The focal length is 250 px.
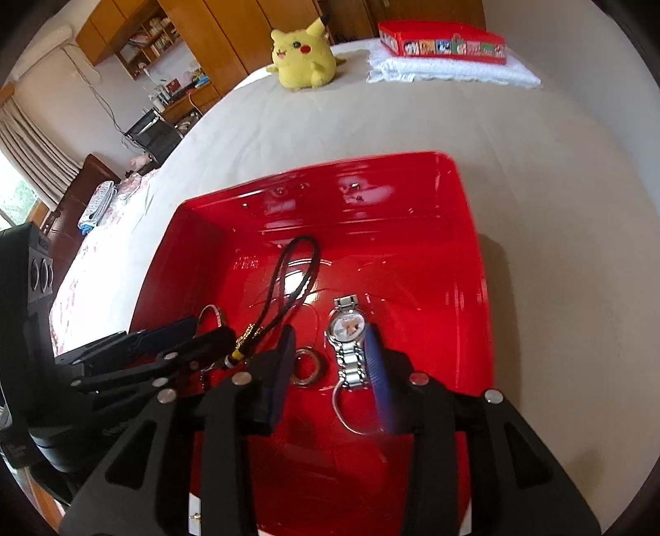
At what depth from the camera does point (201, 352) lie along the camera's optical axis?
0.120 m

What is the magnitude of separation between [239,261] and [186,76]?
316.2cm

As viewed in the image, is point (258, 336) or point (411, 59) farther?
point (411, 59)

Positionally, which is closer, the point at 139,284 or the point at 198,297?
the point at 198,297

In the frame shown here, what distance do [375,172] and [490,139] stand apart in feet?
0.601

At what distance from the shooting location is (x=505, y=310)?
14.4cm

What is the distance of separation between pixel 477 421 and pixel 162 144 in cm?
255.0

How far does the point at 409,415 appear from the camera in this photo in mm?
64

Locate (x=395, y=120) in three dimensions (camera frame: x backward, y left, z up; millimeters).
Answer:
(-283, -84, 197)

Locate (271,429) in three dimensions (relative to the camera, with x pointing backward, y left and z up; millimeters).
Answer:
(-61, 17, -46)

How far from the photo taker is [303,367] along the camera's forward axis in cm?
17.1

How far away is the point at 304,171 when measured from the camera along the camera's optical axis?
0.175 meters

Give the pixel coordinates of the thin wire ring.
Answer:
[351,412]

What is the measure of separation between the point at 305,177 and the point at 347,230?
0.197 feet

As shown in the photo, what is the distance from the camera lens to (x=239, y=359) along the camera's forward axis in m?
0.177

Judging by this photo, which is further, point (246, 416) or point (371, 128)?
point (371, 128)

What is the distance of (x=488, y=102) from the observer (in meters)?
0.258

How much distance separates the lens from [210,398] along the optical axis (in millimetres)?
64

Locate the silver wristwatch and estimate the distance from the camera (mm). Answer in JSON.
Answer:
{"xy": [349, 330], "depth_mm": 160}
